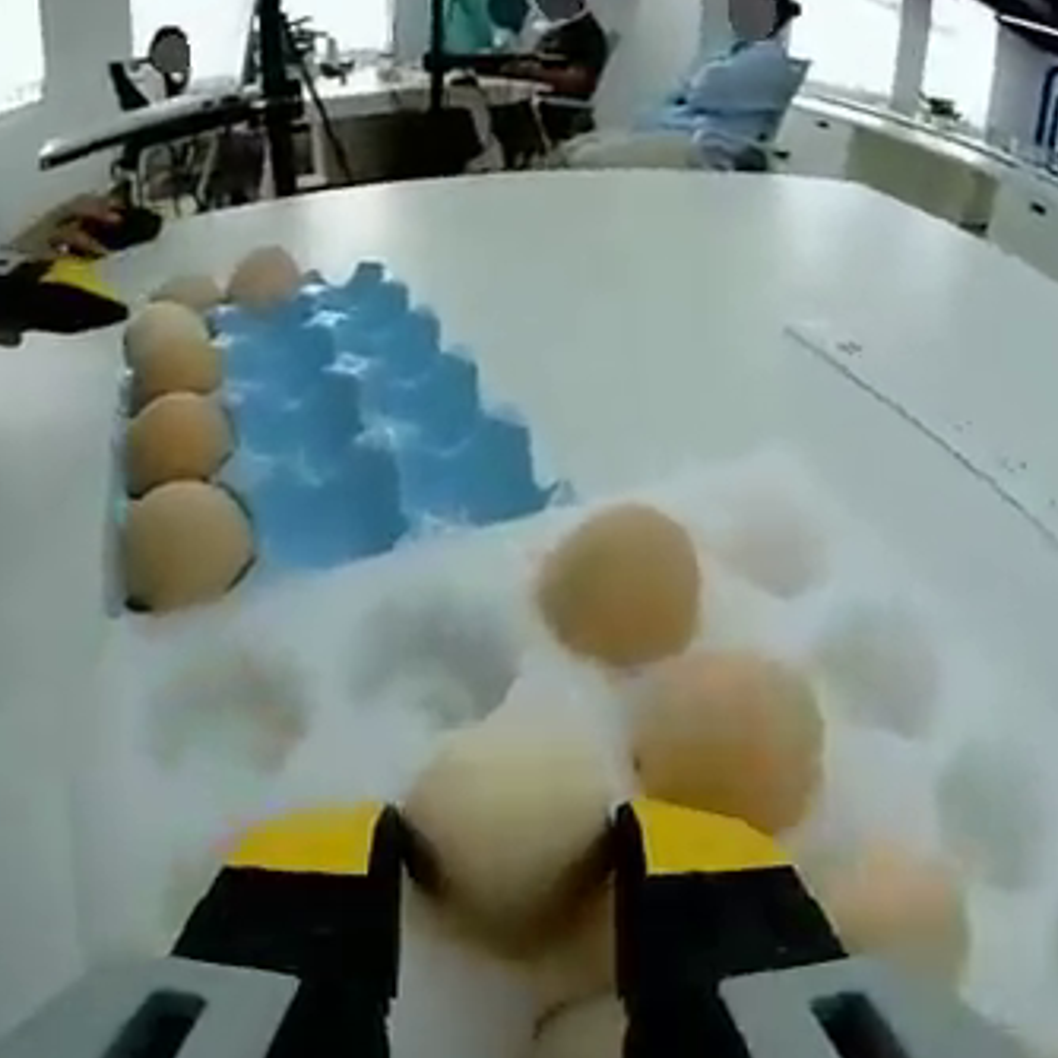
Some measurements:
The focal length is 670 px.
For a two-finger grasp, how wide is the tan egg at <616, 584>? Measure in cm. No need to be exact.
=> 4cm.
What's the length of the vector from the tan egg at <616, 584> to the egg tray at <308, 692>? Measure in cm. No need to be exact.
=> 8cm.
